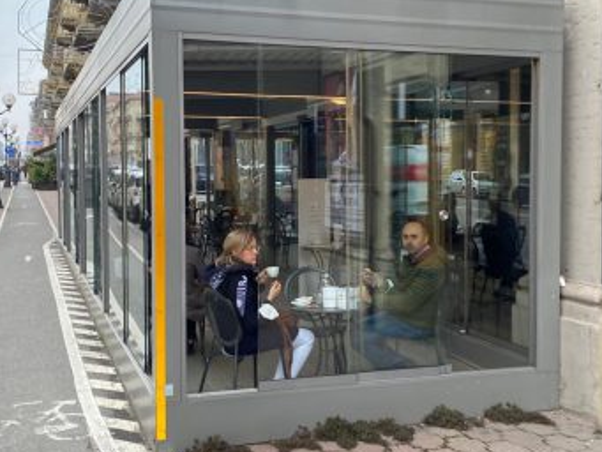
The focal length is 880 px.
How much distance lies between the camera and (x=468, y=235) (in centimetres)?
724

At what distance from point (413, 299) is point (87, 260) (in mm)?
6956

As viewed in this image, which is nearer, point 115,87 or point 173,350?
point 173,350

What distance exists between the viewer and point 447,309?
6.68 m

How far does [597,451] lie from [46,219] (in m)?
23.2

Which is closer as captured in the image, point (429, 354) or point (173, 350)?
point (173, 350)

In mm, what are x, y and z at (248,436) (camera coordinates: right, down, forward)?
(-332, 1323, 5524)

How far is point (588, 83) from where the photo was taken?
5.95m

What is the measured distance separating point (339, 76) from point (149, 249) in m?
1.81

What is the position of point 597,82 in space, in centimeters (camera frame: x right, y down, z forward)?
(200, -97, 587)

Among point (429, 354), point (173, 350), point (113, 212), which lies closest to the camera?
point (173, 350)

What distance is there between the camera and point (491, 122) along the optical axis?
22.1 feet

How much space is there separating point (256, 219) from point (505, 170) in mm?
2011

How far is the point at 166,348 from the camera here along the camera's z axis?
5285mm

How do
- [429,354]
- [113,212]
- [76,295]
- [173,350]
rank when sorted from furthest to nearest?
[76,295], [113,212], [429,354], [173,350]

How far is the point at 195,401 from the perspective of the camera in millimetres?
5385

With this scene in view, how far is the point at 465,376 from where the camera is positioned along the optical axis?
6032 millimetres

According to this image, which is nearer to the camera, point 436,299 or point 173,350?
point 173,350

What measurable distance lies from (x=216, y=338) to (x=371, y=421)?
1.20 meters

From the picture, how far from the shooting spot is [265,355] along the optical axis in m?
6.02

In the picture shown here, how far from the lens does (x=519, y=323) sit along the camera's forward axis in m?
6.55

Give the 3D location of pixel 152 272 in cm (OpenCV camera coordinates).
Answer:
(-91, 29, 541)

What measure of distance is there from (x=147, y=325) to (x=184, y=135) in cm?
130
